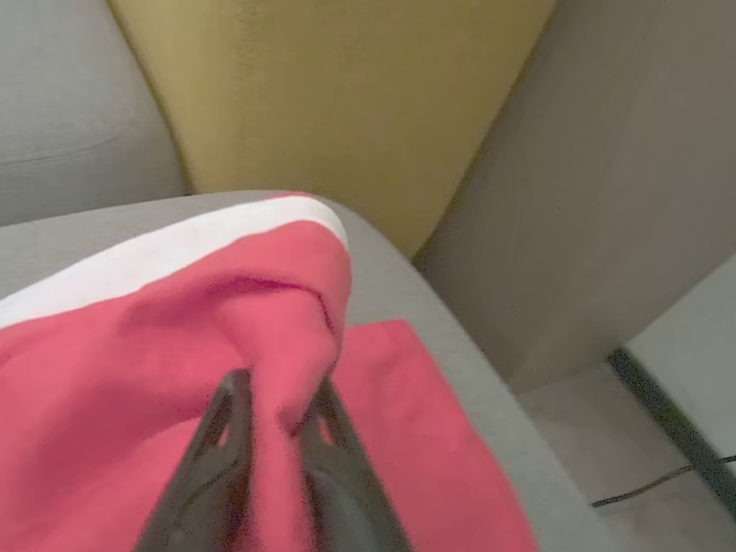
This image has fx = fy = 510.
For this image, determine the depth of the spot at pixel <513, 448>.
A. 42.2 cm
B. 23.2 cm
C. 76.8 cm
B.
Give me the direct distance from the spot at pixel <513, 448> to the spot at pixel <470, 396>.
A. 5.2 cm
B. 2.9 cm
B.
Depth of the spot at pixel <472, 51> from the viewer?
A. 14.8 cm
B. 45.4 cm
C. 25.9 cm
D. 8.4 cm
B.
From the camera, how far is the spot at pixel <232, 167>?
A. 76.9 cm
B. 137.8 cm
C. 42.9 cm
C.
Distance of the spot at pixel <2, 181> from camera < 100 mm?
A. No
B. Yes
A.
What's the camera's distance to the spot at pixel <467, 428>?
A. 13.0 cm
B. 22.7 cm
B.
